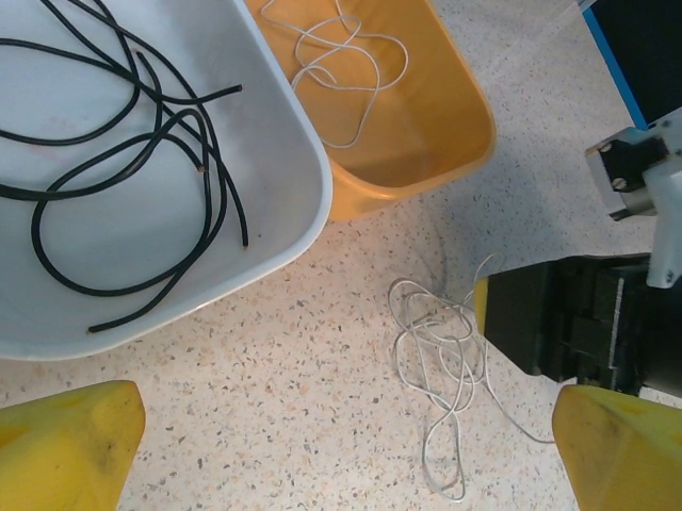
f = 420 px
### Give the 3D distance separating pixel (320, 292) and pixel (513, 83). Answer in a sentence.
The segment joining pixel (320, 292) and pixel (513, 83) has a length of 14.1 in.

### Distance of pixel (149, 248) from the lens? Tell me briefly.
Pixel (149, 248) appears at a camera distance of 8.3 in.

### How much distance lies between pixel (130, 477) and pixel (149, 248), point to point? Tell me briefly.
The distance of pixel (130, 477) from pixel (149, 248) is about 4.2 in.

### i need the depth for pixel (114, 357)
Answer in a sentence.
From the viewpoint of this photo, pixel (114, 357) is 7.6 in away.

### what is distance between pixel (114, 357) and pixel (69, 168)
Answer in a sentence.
Measured point to point, pixel (114, 357) and pixel (69, 168) are 3.8 in apart.

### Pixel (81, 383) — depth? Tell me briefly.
The picture puts pixel (81, 383) at a depth of 7.2 in.

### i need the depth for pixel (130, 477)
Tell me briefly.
The camera sees pixel (130, 477) at a depth of 7.1 in.

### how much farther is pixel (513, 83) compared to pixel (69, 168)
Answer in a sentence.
Compared with pixel (69, 168), pixel (513, 83) is farther from the lens by 10.0 in.

